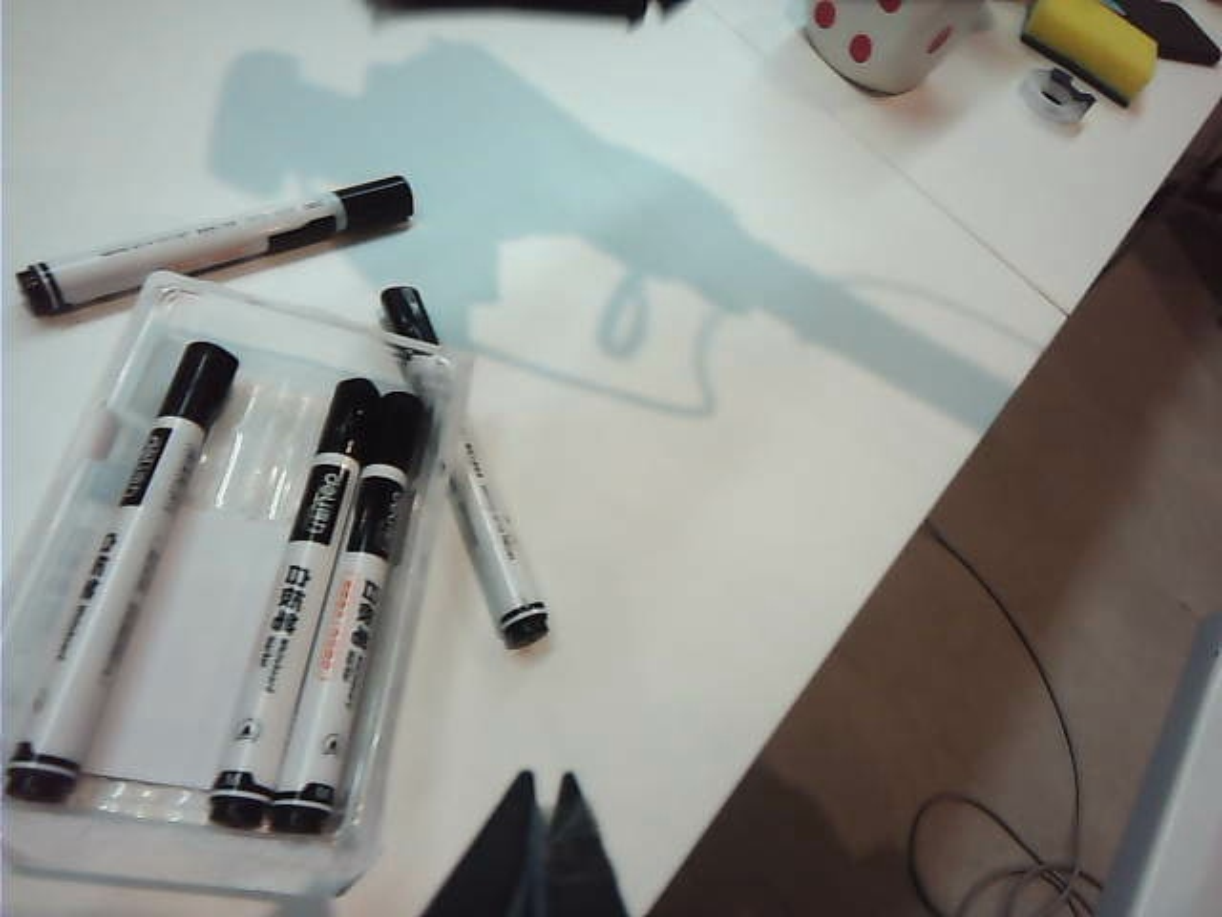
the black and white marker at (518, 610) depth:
29 centimetres.
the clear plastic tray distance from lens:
23 centimetres.
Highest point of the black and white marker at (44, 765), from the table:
2 centimetres.
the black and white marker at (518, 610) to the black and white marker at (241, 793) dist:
9 centimetres.
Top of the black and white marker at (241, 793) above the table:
2 centimetres.
